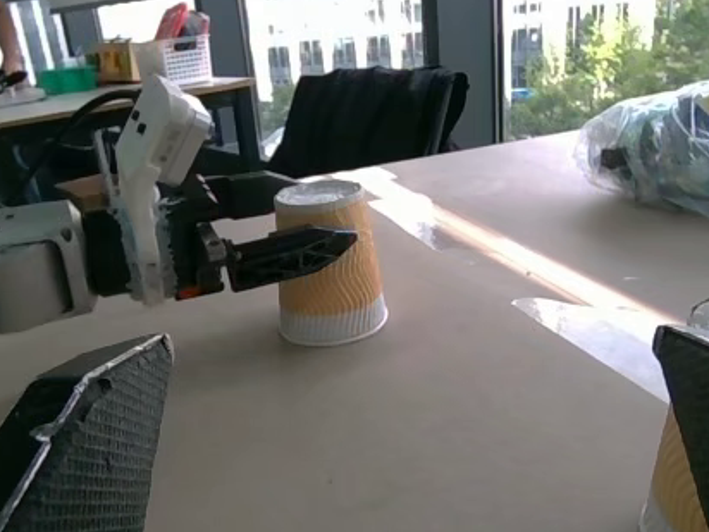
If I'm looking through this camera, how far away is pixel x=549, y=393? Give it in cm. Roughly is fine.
Approx. 34 cm
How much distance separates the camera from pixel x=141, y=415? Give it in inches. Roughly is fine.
Approx. 3 in
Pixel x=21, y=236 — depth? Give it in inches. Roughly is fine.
Approx. 13 in
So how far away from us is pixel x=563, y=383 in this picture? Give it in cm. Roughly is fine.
Approx. 34 cm
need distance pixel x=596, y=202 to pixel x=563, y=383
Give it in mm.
Approx. 308 mm
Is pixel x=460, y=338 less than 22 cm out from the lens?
No
